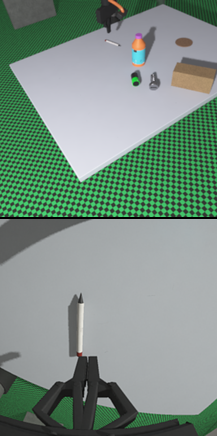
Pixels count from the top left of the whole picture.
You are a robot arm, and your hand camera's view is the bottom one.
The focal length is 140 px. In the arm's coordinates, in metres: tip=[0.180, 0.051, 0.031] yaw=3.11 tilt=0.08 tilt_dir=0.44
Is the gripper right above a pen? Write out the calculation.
Pen: at (80, 325)
Spot straight below the gripper: (94, 327)
Error right in the picture ≈ -0.020 m
Error up in the picture ≈ 0.007 m
Picture right, in the arm's axes = (cos(yaw), sin(yaw)) = (cos(3.11), sin(3.11)) = (-1.000, 0.032)
Picture up, in the arm's axes = (-sin(yaw), cos(yaw)) = (-0.032, -1.000)
Move = error right * picture right + error up * picture up = -0.020 * (-1.000, 0.032) + 0.007 * (-0.032, -1.000) = (0.020, -0.008) m
Target = tip + move = (0.180, 0.051) + (0.020, -0.008) = (0.200, 0.043) m
Distance to move = sqrt(0.020^2 + (-0.008)^2) = 0.022 m
Lined up (within 0.02 m)? 0.022 >= 0.02, so no
